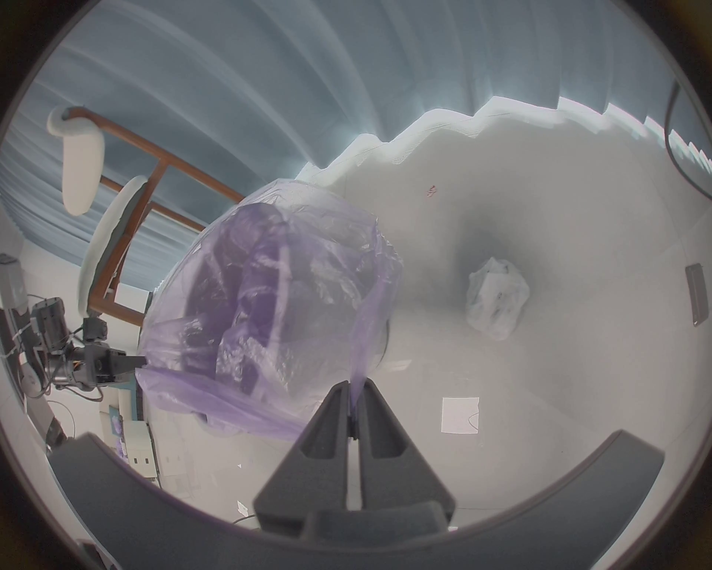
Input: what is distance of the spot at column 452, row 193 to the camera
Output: Approximately 32.8cm.
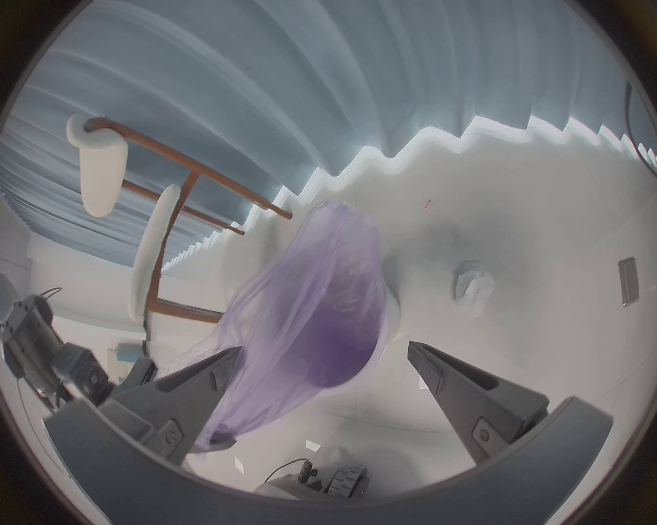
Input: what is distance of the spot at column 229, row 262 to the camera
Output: Approximately 89.8cm.
